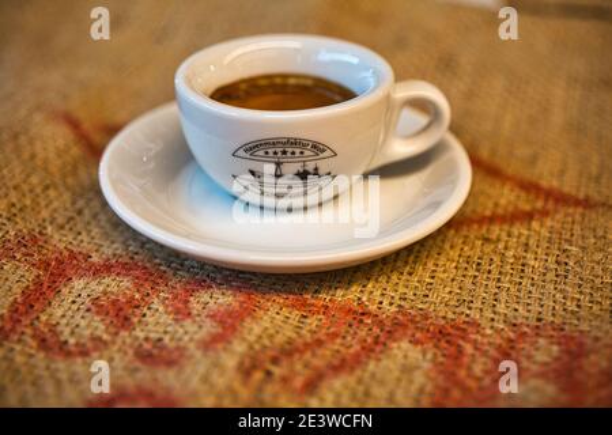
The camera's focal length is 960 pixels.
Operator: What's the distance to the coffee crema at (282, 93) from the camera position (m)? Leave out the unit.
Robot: 0.325
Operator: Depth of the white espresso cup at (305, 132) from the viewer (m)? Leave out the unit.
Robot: 0.283
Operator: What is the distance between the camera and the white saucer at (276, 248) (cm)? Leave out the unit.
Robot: 28.5
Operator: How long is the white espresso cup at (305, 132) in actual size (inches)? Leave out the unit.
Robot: 3.2
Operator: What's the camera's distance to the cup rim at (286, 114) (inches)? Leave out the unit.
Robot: 11.0
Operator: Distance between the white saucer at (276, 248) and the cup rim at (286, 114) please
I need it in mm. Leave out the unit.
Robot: 39
